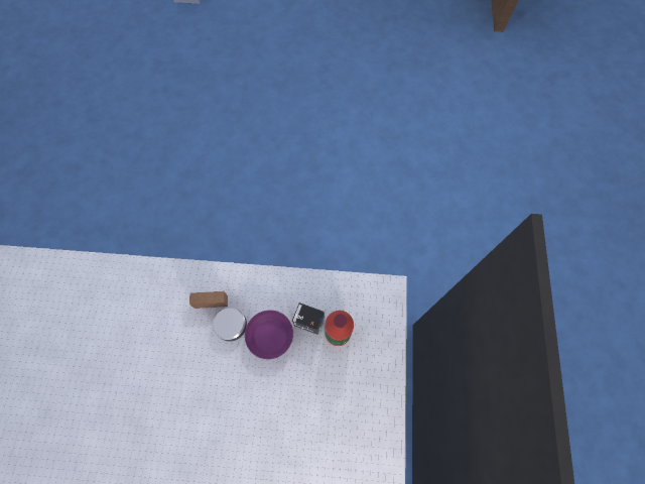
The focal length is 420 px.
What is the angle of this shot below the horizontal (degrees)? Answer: 68
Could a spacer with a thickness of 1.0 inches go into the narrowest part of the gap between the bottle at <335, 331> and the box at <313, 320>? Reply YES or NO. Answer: NO
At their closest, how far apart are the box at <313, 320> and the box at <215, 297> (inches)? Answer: 7.3
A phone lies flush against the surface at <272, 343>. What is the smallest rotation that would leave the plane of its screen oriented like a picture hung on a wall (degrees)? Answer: 90
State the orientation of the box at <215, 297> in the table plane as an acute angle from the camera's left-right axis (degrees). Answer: 3
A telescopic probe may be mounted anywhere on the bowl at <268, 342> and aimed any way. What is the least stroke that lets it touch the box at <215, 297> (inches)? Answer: 3.2
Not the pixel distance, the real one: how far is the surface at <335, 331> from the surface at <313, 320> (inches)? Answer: 3.4
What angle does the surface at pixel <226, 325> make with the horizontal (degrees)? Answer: 0
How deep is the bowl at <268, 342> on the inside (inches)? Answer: 1.2
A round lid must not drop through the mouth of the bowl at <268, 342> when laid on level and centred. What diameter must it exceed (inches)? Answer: 4.7
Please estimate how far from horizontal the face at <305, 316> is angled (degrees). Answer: 0
